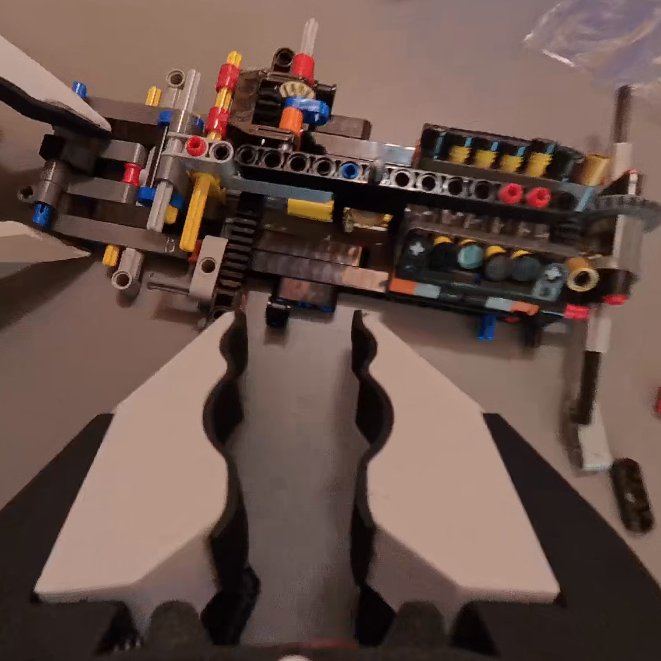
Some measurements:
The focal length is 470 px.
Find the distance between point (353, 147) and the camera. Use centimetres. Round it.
17cm
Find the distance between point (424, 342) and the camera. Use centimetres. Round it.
17cm
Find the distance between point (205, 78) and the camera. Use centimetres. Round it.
20cm
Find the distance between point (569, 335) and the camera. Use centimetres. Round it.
17cm
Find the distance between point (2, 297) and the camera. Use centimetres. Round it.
17cm
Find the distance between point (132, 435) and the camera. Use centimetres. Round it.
8cm
